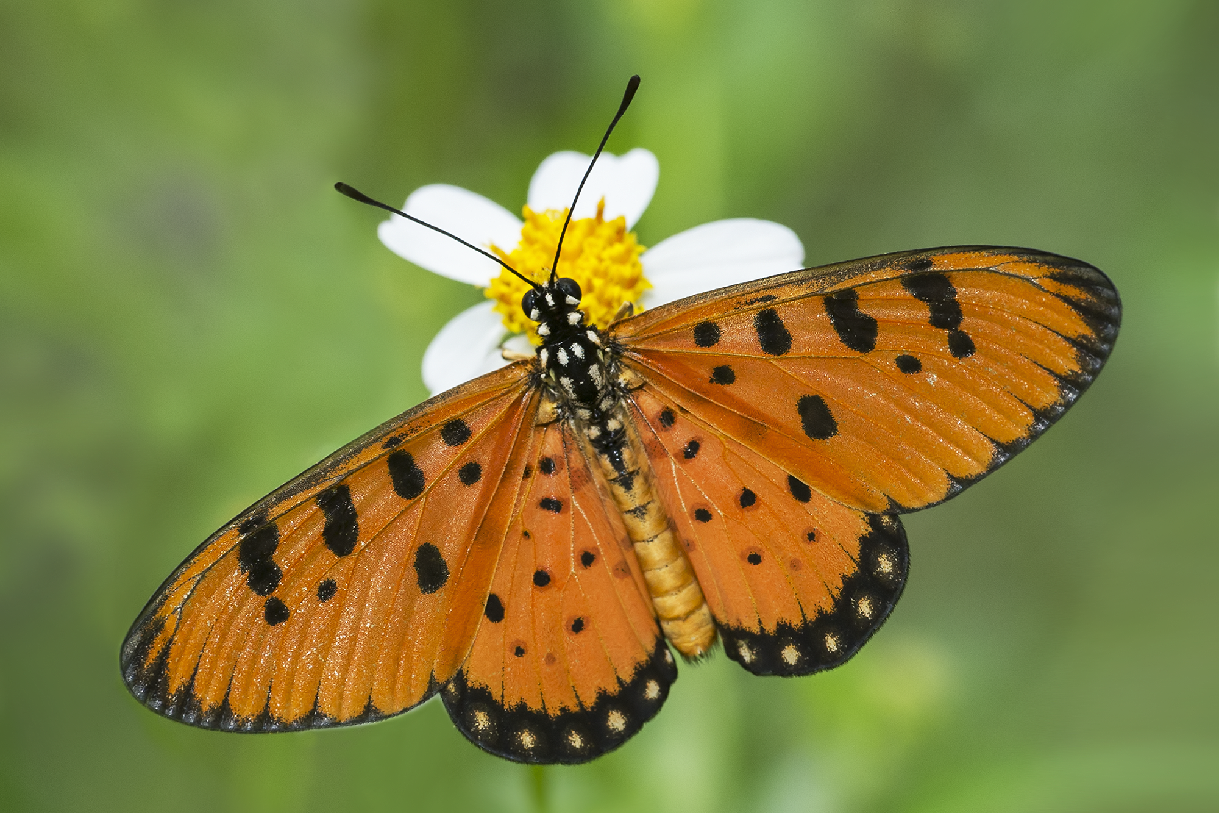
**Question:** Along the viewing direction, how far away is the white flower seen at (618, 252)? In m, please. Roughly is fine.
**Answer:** 0.08 meters

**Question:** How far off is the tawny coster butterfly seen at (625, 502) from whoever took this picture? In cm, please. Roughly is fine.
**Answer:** 7 centimeters

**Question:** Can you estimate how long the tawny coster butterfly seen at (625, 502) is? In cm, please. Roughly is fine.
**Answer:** 5 centimeters

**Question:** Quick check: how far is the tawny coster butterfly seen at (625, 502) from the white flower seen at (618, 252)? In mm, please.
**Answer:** 19 millimeters

